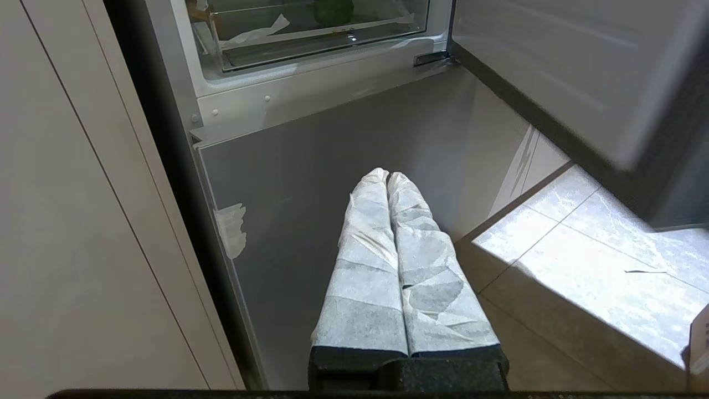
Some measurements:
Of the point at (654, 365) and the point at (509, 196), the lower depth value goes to the point at (654, 365).
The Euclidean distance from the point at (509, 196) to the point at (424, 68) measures 96.5 centimetres.
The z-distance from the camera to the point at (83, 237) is 49.3 centimetres.
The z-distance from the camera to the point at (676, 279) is 129.2 centimetres.
